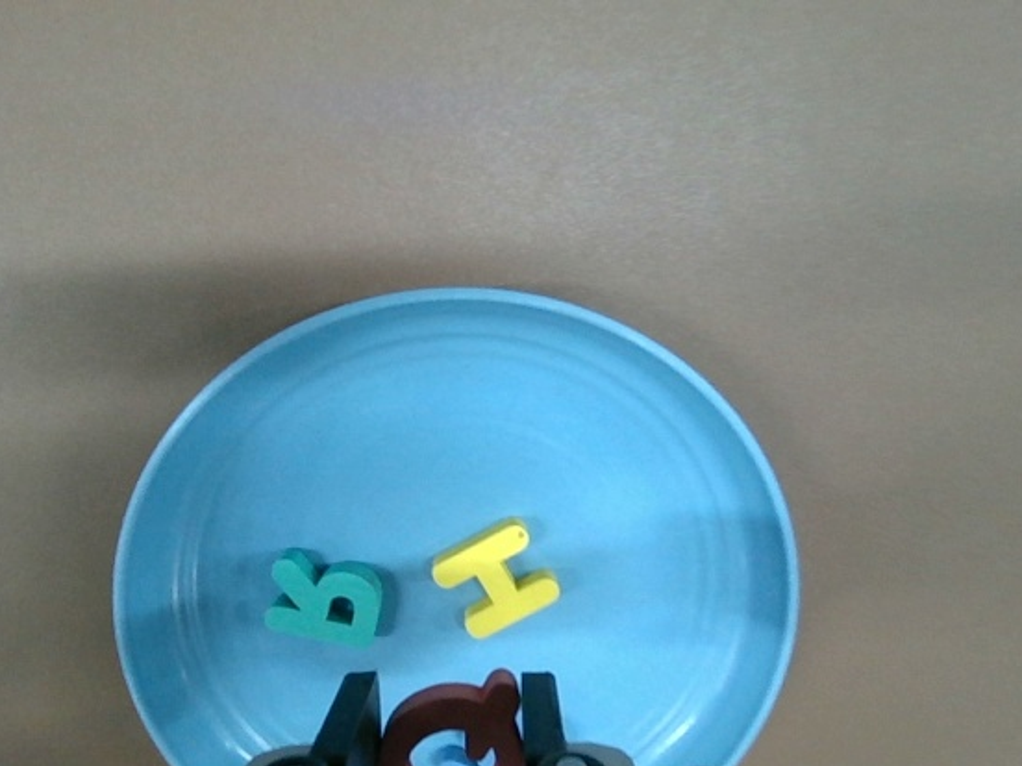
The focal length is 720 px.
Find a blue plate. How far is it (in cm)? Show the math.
Pixel: (408, 420)
Edge pixels: (119, 547), (791, 533)
Apparent size = √((791 − 119)² + (547 − 533)²) = 672 px
Real size ≈ 18.8 cm
Distance from the camera = focal length × real size ÷ apparent size = 720 × 18.8 ÷ 672 = 20.1 cm
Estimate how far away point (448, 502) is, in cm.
21.7
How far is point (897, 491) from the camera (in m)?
0.231
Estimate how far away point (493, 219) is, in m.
0.201
